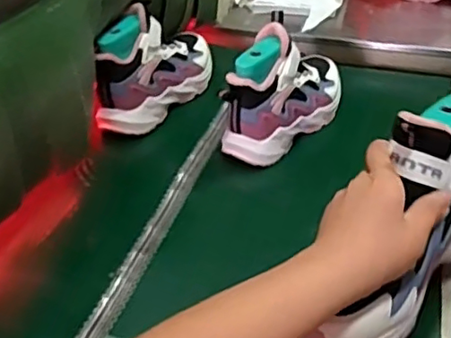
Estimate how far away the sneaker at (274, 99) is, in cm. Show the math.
Opposite edges: (318, 55), (224, 155)
True size across the line of sight: about 17.6 cm
Apparent size = sqrt((318 - 224)^2 + (155 - 55)^2) = 137 px
Focal length: about 600 px
Depth = focal length * true size / apparent size = 600 * 17.6 / 137 = 77.1 cm
